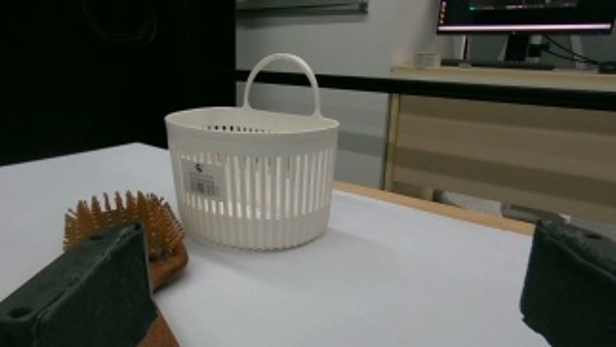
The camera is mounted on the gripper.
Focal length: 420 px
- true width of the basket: 0.141m
